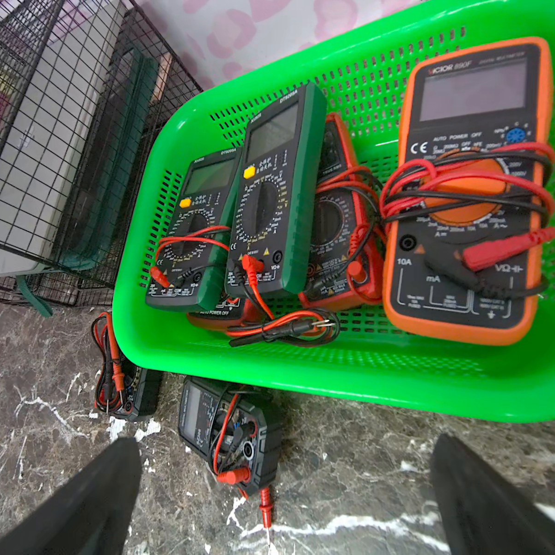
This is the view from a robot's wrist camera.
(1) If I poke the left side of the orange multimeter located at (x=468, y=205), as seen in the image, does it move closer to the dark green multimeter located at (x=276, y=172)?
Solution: no
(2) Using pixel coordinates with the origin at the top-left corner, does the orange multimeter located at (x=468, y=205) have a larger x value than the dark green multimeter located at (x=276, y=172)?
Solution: yes
